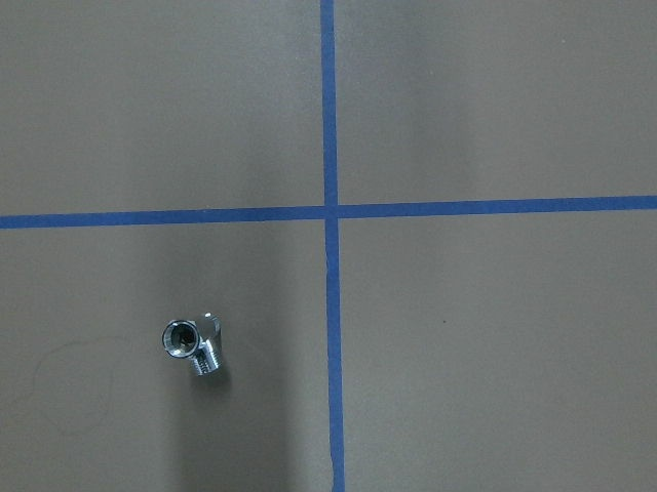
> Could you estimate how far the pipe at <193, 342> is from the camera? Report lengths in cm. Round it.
31 centimetres
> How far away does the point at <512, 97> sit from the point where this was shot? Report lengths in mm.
354 millimetres
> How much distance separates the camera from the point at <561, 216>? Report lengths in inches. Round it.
14 inches
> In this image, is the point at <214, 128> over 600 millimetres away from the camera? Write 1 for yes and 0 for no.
0
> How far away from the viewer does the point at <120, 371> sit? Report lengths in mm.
358 millimetres
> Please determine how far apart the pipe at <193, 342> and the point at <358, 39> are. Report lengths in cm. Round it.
25 centimetres
